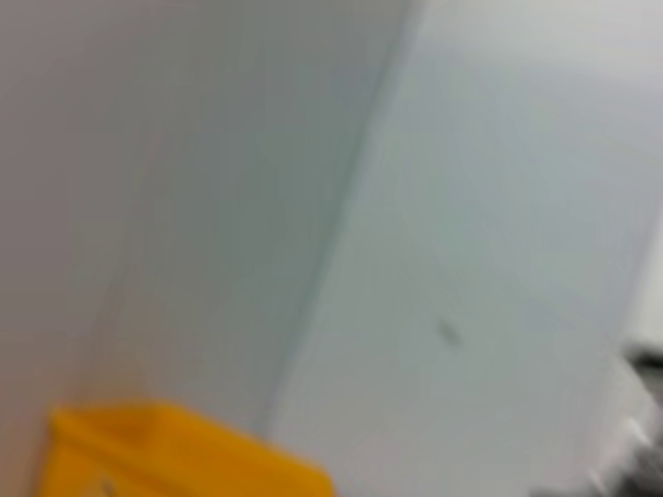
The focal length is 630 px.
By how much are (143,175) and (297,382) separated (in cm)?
43.9

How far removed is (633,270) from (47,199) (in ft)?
2.09

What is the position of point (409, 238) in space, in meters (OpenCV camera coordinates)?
(0.112, -0.017, 0.835)

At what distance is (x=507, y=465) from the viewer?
0.76 metres

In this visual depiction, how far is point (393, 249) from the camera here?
2.758 feet

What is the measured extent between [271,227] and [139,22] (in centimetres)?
31.4

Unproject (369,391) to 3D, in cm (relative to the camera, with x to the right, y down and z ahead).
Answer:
(5.8, 18.4, 82.7)

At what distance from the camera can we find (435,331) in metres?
0.81

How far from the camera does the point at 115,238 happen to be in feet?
1.64

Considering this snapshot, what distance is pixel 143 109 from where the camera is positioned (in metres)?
0.49

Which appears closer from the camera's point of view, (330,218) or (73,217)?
(73,217)

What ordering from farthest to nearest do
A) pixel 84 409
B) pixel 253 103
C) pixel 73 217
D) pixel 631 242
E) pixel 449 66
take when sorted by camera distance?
pixel 449 66 > pixel 631 242 > pixel 253 103 > pixel 84 409 > pixel 73 217

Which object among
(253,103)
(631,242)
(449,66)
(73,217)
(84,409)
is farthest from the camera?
(449,66)

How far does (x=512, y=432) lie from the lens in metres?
0.77

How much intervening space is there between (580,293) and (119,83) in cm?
57.0

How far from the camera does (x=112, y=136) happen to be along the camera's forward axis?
468 millimetres

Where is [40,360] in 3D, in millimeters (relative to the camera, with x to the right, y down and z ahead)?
(-208, 81, 468)

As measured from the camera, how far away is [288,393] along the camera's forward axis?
0.86 m

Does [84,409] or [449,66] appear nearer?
[84,409]

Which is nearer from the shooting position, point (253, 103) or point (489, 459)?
point (253, 103)

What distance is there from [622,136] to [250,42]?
0.47 m

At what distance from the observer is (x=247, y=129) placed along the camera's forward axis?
0.63 meters

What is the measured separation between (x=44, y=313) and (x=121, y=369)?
119 mm
